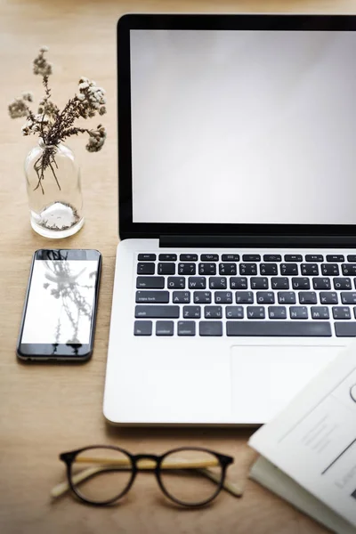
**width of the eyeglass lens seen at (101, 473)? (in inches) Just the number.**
2

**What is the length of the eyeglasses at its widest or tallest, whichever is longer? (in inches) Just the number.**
6

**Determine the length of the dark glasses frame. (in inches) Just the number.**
5

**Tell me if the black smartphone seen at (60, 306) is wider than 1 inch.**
Yep

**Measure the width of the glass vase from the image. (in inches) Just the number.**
2

